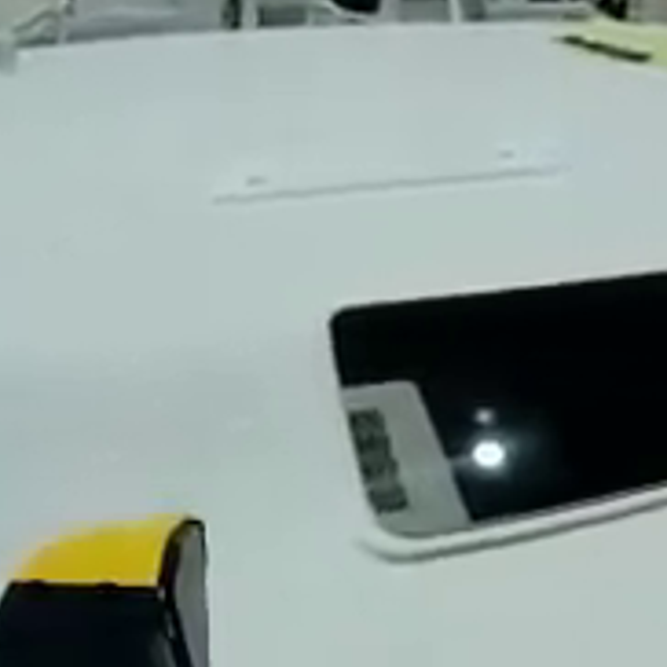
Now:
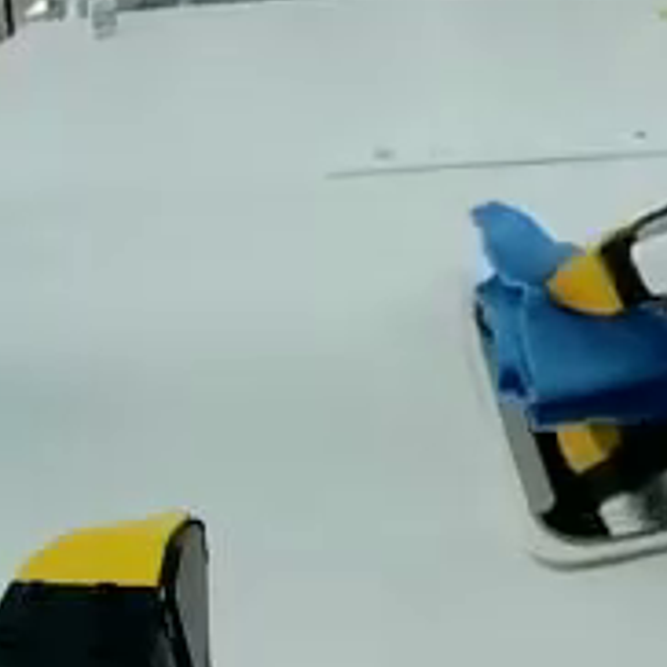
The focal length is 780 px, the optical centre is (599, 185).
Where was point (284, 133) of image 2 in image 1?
[167, 163]
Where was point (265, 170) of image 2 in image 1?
[147, 198]
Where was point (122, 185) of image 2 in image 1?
[14, 215]
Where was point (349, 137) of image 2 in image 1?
[229, 166]
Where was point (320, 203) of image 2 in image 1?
[197, 228]
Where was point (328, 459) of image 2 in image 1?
[189, 465]
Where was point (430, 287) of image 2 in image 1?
[294, 305]
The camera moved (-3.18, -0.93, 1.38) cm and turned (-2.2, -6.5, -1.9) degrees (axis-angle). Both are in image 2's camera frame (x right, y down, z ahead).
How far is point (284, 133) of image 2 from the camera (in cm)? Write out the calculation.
Match in image 1: (167, 163)
Lens distortion: too large to triangulate
Depth ≈ 56.4 cm
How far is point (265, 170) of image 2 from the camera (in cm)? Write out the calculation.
Match in image 1: (147, 198)
Lens distortion: too large to triangulate
Depth ≈ 50.0 cm
